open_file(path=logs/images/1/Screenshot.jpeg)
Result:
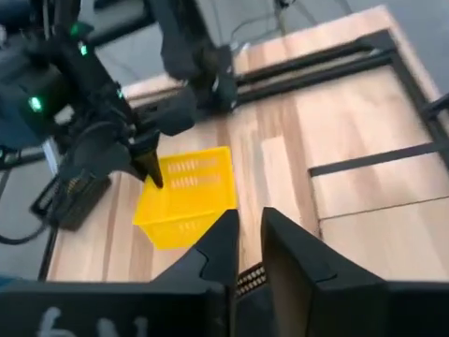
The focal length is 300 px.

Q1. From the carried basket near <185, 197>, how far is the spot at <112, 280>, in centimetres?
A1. 22.9

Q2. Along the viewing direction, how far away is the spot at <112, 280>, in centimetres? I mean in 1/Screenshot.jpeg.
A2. 53.7

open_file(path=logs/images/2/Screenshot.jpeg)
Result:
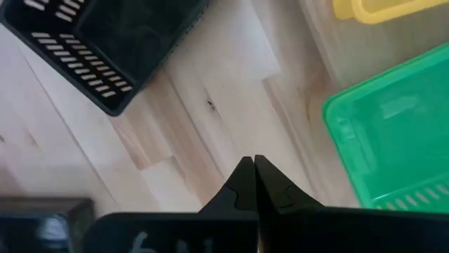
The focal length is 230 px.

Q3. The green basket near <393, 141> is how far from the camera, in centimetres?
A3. 21.1

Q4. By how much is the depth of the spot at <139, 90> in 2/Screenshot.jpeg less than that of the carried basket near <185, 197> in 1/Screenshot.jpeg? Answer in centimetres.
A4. 28.2

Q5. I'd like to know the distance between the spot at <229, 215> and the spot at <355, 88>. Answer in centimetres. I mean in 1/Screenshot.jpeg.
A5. 56.8

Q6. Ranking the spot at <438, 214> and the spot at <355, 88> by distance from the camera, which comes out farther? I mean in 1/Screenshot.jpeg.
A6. spot at <355, 88>

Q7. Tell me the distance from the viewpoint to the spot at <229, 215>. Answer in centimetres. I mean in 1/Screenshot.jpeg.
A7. 9.8

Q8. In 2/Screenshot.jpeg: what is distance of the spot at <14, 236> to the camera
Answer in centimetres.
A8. 26.4

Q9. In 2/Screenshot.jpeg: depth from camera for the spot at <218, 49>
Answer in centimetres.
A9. 20.8

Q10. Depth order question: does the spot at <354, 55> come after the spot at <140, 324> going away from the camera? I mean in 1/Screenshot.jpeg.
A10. yes

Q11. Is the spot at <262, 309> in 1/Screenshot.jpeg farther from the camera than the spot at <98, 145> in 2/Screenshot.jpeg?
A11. yes

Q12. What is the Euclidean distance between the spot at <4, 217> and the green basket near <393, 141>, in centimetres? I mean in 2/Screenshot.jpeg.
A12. 41.7

